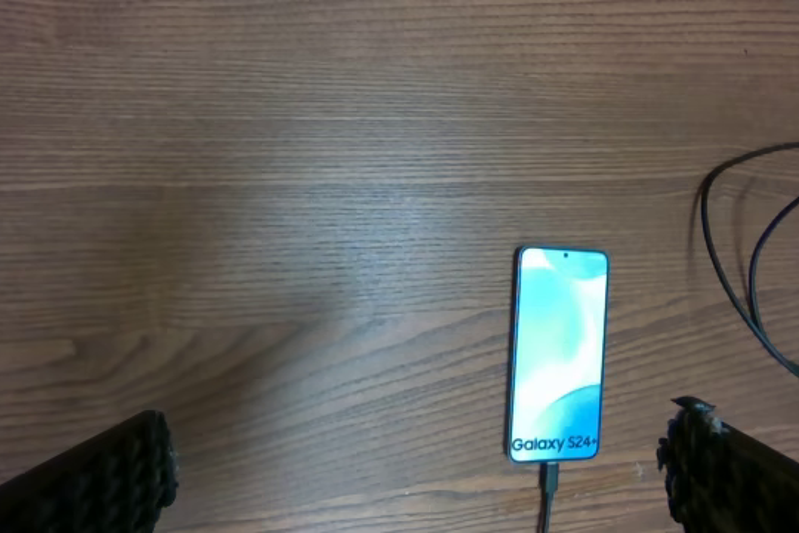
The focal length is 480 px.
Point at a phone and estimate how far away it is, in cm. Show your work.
Location: (560, 295)
Edges: (551, 461), (562, 248)
Size in the image = √((562 - 551)² + (461 - 248)²) = 213 px
Actual size ≈ 15.7 cm
Distance = focal length · actual size / size in the image = 480 · 15.7 / 213 = 35.4 cm
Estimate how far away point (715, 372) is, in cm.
40.3
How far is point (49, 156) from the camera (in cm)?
27.6
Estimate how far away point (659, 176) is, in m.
0.385
